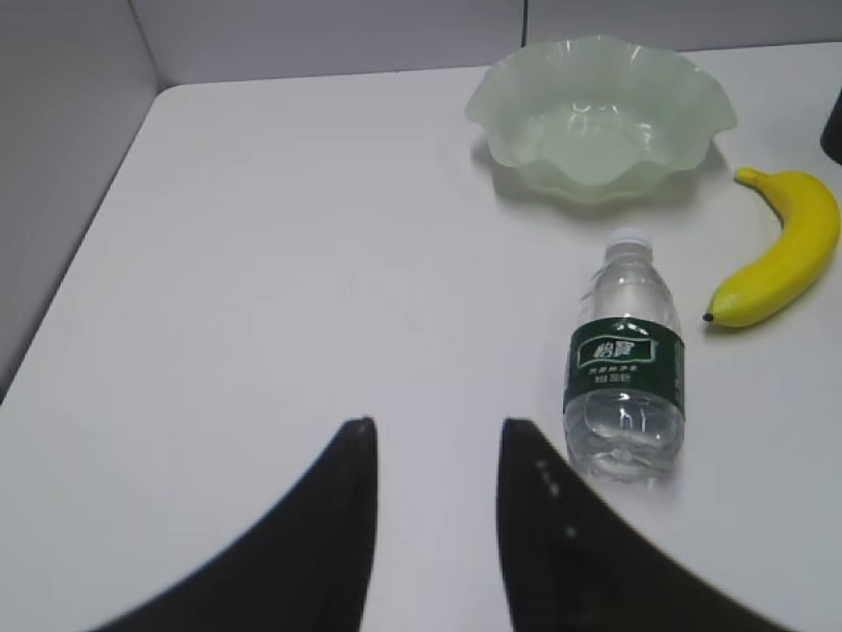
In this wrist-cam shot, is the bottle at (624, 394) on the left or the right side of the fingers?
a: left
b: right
b
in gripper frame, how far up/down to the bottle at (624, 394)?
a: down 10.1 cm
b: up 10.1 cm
a
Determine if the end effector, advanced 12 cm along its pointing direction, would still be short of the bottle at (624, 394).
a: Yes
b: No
a
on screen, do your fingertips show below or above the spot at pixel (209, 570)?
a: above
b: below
a
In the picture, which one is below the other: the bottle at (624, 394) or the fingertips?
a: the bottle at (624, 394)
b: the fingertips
b
